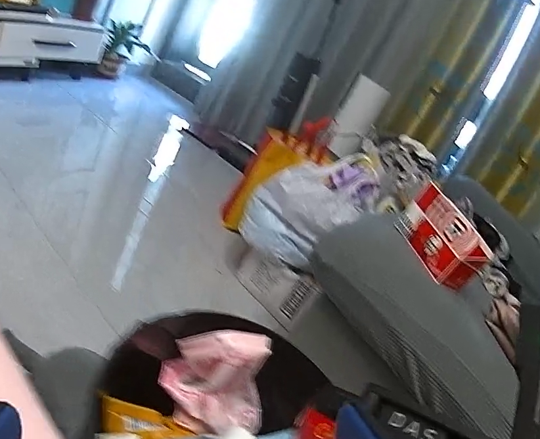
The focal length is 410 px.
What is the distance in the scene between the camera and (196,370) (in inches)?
12.35

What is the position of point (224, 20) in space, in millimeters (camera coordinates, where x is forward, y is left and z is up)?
(2572, 238, 1399)

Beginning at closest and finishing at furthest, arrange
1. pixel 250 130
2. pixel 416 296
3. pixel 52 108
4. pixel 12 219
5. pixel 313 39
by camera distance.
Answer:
pixel 416 296 → pixel 12 219 → pixel 52 108 → pixel 313 39 → pixel 250 130

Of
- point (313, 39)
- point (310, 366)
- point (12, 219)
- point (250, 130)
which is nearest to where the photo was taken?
point (310, 366)

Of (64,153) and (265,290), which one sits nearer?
(265,290)

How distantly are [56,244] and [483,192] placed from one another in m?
1.339

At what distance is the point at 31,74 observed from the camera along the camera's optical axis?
5.547ft

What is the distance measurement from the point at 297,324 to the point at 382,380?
211 mm

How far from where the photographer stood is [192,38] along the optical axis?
2670mm

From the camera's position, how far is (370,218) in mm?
893

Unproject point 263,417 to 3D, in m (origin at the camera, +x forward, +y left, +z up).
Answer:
(0.355, 0.000, -0.187)

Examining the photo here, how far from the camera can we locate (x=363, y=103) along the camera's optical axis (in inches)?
64.67

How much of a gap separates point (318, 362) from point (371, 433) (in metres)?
0.726

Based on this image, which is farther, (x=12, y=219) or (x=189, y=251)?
(x=189, y=251)

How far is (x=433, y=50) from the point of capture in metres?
1.648

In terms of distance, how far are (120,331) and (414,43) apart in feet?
5.679

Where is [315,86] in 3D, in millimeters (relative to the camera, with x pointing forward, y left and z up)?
(1872, -236, 639)

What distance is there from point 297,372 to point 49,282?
659 mm

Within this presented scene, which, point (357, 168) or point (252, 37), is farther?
point (252, 37)

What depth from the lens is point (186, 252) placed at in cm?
112.6

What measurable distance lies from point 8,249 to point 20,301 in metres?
0.164

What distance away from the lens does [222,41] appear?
2609 mm

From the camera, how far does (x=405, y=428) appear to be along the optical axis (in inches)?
5.85
